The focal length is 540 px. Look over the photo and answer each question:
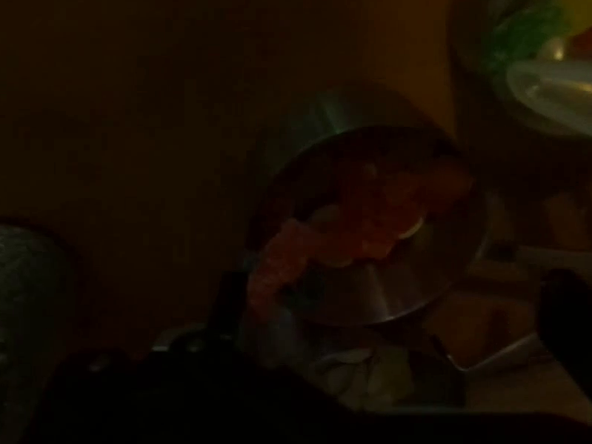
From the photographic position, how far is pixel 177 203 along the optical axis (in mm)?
183

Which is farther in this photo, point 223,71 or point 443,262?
point 443,262

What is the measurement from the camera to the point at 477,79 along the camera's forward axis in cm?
17.2

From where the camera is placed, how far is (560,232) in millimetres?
212

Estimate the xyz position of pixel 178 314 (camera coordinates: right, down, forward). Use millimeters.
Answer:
(-46, 36, 212)

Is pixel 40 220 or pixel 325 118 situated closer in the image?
pixel 325 118

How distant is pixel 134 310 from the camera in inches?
8.16

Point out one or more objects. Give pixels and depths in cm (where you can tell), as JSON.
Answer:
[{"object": "clear jar", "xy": [368, 376]}, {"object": "metal cup", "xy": [381, 286], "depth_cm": 18.5}]

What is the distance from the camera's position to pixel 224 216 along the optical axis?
0.189 meters

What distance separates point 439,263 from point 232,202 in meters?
0.073

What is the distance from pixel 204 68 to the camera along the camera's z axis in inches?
6.25

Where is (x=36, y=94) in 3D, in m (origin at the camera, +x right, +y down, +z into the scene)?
(-0.075, -0.037, 0.157)

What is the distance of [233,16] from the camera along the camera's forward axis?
0.498 feet

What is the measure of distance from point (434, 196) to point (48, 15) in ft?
0.401

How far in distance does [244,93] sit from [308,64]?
0.021 meters

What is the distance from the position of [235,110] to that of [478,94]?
0.078 m

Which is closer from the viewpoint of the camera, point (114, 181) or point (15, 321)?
point (15, 321)

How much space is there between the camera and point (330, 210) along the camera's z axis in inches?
6.62
